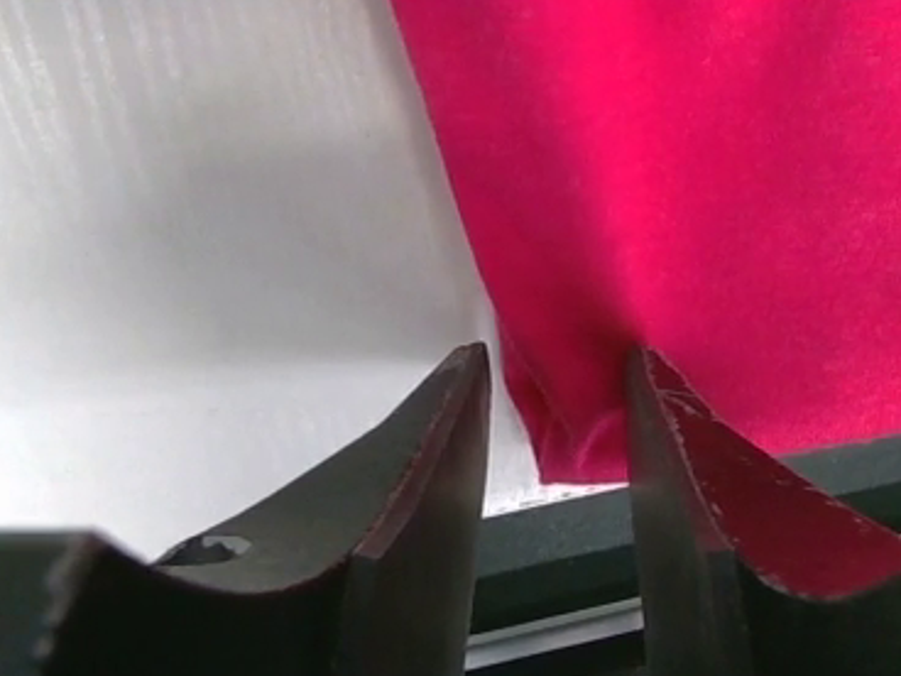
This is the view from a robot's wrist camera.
how far do the fingers have to go forward to get to the crimson fabric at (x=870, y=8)
No need to be exact.
around 0.02 metres
How far left or right of the fingertips is the crimson fabric? No need to be exact.
right by 0.04 metres
